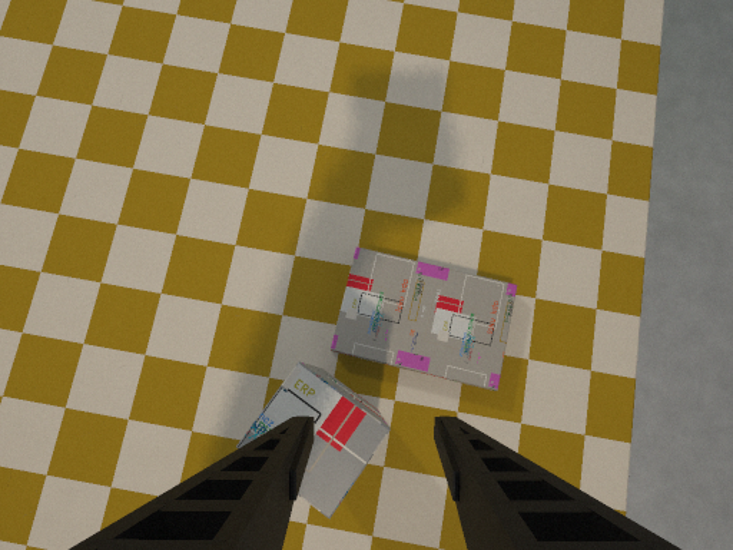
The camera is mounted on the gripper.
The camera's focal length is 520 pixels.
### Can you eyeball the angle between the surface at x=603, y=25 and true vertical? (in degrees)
90°

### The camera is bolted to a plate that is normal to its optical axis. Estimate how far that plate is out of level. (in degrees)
11°

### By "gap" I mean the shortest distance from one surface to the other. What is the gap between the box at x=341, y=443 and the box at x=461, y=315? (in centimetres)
1.6 centimeters

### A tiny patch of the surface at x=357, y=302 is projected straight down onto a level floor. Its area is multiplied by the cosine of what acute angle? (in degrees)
0°

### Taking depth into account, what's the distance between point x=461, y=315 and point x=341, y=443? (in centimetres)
20.2 centimeters

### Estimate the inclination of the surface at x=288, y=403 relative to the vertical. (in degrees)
90°

